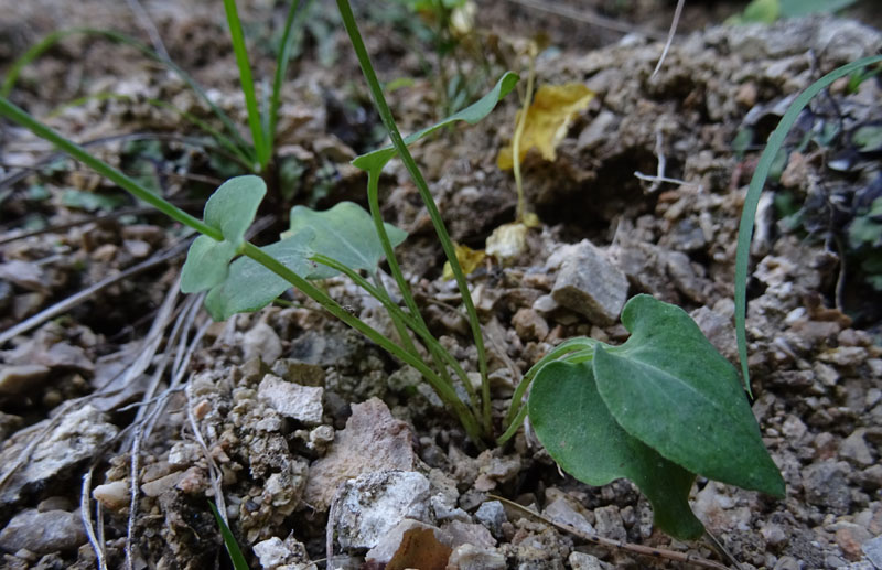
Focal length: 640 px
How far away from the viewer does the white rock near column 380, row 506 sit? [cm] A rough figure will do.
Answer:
Approx. 9 centimeters
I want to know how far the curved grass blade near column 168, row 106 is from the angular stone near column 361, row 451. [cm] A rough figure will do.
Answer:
Approx. 12 centimeters
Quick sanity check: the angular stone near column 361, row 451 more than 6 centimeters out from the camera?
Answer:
Yes
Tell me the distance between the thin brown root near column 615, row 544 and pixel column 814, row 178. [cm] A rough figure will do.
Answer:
Approx. 8 centimeters
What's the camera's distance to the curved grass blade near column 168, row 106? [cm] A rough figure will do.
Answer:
Approx. 17 centimeters
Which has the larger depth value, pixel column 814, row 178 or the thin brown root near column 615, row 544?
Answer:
Pixel column 814, row 178
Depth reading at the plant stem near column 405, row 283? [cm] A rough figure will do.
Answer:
Approx. 11 centimeters
